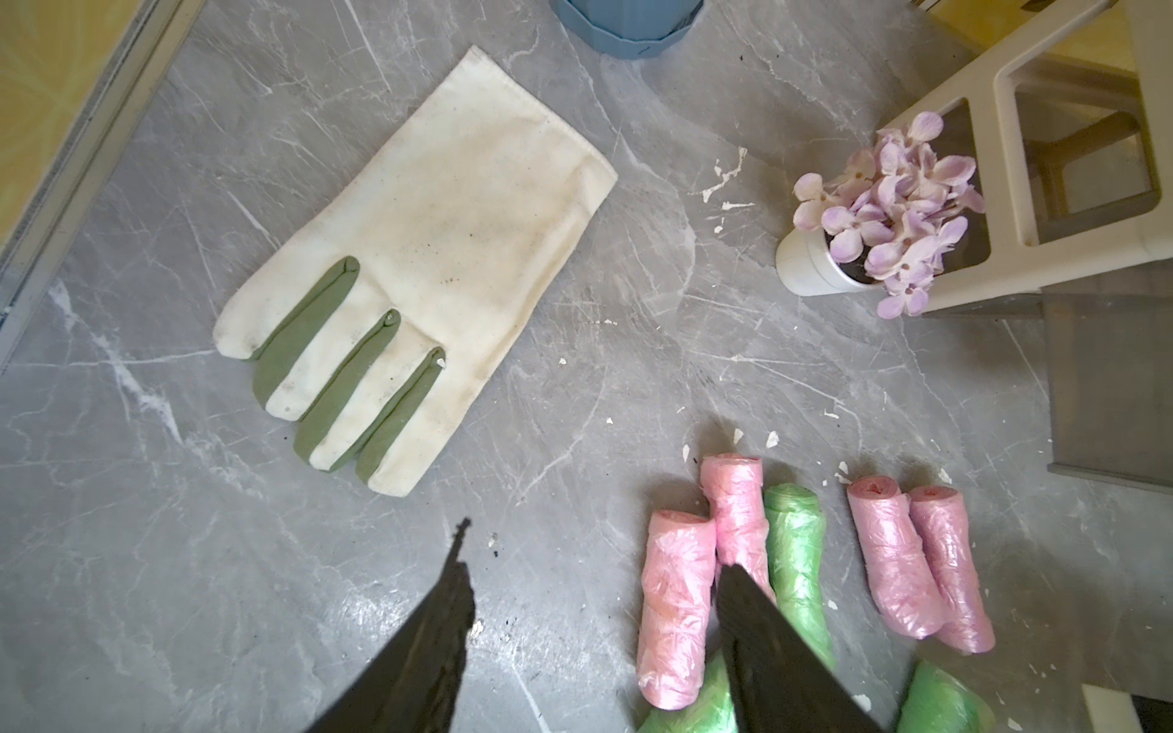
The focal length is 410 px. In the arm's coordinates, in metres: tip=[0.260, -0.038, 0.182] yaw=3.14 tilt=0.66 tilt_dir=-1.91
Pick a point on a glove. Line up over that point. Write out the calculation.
Glove: pixel (380, 316)
Where the gripper would land: (523, 480)
Gap right in the picture ≈ -0.087 m
Gap up in the picture ≈ 0.094 m
Picture right, in the arm's axes = (cos(yaw), sin(yaw)) = (cos(3.14), sin(3.14)) = (-1.000, 0.002)
Picture up, in the arm's axes = (-sin(yaw), cos(yaw)) = (-0.002, -1.000)
Move = gap right * picture right + gap up * picture up = -0.087 * (-1.000, 0.002) + 0.094 * (-0.002, -1.000) = (0.087, -0.094) m
New position = tip + move = (0.260, -0.038) + (0.087, -0.094) = (0.347, -0.132) m
Length of the move = sqrt(0.087^2 + (-0.094)^2) = 0.128 m
Lined up already (within 0.02 m)? 0.128 >= 0.02, so no
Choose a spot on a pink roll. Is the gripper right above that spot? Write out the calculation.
Pink roll: pixel (902, 584)
Where the gripper would land: (523, 480)
Gap right in the picture ≈ 0.261 m
Gap up in the picture ≈ -0.072 m
Picture right, in the arm's axes = (cos(yaw), sin(yaw)) = (cos(3.14), sin(3.14)) = (-1.000, 0.002)
Picture up, in the arm's axes = (-sin(yaw), cos(yaw)) = (-0.002, -1.000)
Move = gap right * picture right + gap up * picture up = 0.261 * (-1.000, 0.002) + (-0.072) * (-0.002, -1.000) = (-0.261, 0.073) m
New position = tip + move = (0.260, -0.038) + (-0.261, 0.073) = (-0.001, 0.035) m
Length of the move = sqrt((-0.261)^2 + 0.073^2) = 0.271 m
Lined up (within 0.02 m)? 0.271 >= 0.02, so no
